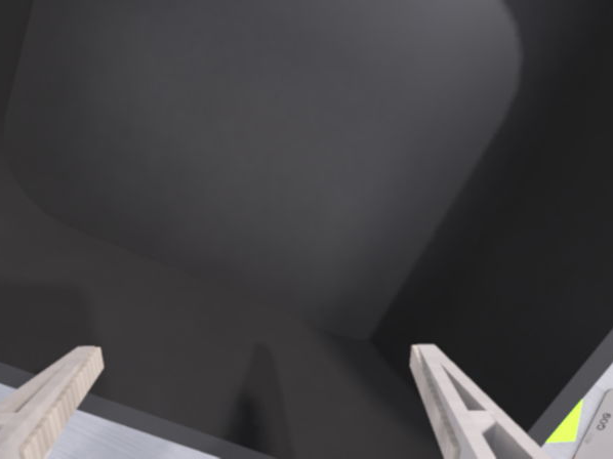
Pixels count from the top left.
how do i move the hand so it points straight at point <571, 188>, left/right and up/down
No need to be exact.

Right by 10 centimeters, then up by 2 centimeters.

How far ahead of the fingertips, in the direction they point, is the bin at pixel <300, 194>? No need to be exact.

9 centimeters.

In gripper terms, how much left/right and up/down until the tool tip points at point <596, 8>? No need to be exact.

Right by 11 centimeters, then up by 8 centimeters.

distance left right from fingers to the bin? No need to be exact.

Right by 1 centimeter.

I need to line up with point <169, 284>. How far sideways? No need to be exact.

Left by 4 centimeters.

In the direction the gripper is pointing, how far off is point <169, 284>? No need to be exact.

7 centimeters.

